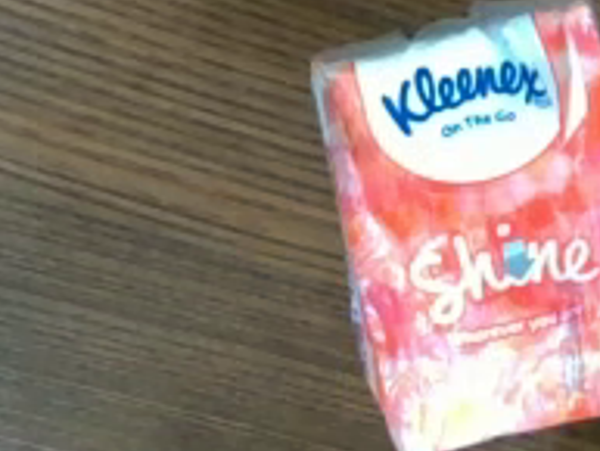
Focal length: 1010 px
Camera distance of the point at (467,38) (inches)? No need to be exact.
7 inches

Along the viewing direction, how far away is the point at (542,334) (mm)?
182 millimeters

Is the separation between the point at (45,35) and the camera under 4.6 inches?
nope

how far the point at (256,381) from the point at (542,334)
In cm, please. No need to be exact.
6 centimeters

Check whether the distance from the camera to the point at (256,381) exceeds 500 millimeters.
nope

